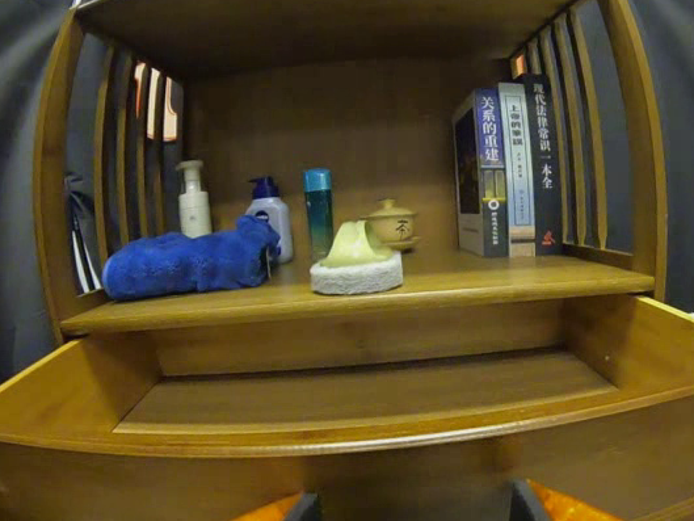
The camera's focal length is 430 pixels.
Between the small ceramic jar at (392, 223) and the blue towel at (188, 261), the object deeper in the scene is the small ceramic jar.
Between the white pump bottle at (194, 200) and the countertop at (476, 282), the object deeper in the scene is the white pump bottle.
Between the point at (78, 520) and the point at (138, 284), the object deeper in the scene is the point at (138, 284).
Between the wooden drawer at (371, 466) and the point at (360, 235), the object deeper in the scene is the point at (360, 235).
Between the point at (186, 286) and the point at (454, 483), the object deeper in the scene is the point at (186, 286).
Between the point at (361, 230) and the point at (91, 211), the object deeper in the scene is the point at (91, 211).
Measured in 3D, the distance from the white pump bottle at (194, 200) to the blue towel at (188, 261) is 9 inches.
